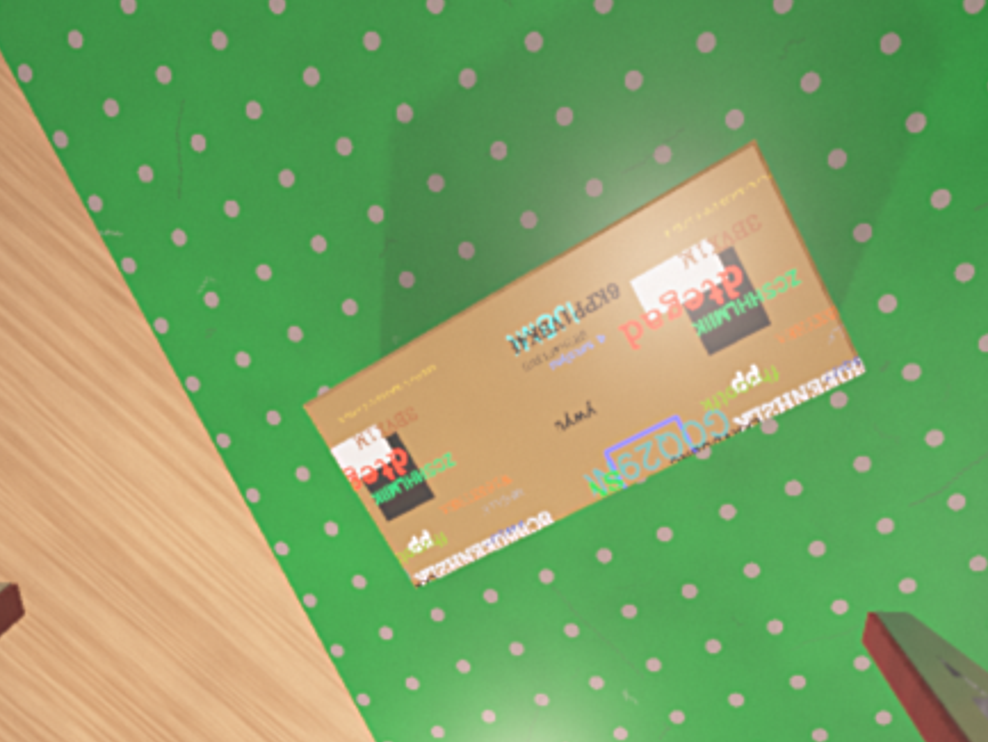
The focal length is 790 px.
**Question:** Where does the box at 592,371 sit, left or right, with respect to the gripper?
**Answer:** right

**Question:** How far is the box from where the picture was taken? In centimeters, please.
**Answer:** around 15.3 centimetres

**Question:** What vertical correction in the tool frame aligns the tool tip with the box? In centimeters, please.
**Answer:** 1.2 centimetres up

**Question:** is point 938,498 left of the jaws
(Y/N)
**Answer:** N

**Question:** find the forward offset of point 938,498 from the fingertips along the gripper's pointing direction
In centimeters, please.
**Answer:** around 9.3 centimetres

